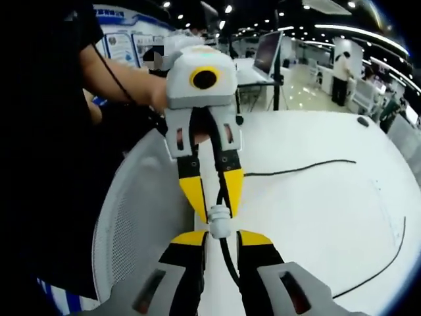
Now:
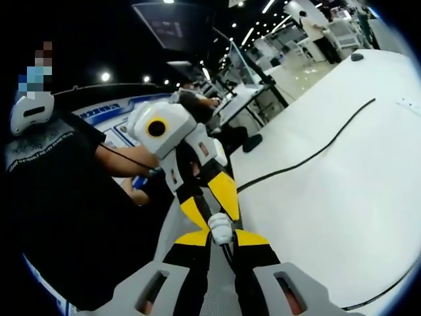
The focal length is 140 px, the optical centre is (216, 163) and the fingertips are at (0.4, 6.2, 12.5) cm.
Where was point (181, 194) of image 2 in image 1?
[182, 165]
